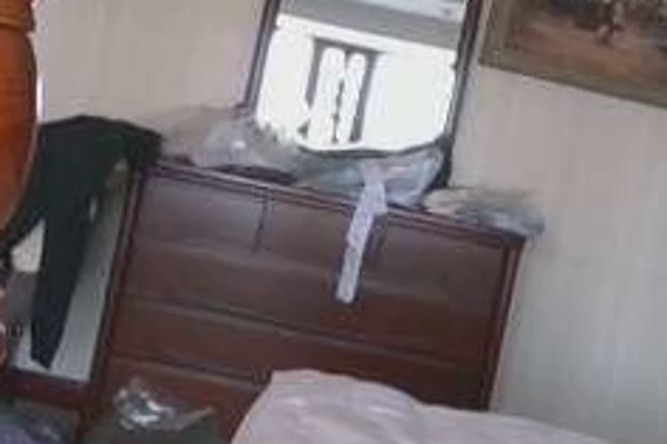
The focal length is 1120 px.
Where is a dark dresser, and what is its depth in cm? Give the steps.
Pixel: (230, 258)
Edges: (115, 287), (494, 363)
Size in the image = √((494 − 115)² + (363 − 287)²) = 387 px
Real size ≈ 113.0 cm
Distance from the camera = focal length × real size ÷ size in the image = 1120 × 113.0 ÷ 387 = 327.0 cm
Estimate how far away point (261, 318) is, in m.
3.240
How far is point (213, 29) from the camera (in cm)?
370.8
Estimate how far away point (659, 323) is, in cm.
379.5
